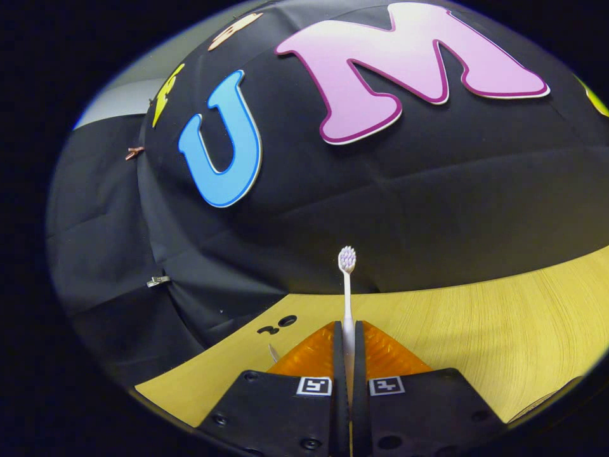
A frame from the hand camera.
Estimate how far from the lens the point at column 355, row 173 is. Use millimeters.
Approximately 278 mm
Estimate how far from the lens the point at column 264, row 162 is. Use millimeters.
Approximately 345 mm
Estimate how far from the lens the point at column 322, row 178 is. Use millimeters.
Approximately 309 mm
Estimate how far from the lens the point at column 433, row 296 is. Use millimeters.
Approximately 294 mm
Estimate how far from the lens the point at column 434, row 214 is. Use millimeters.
Approximately 244 mm
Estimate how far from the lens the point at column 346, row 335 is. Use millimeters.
Approximately 115 mm
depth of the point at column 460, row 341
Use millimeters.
Approximately 164 mm
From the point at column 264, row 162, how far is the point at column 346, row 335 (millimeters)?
Approximately 329 mm
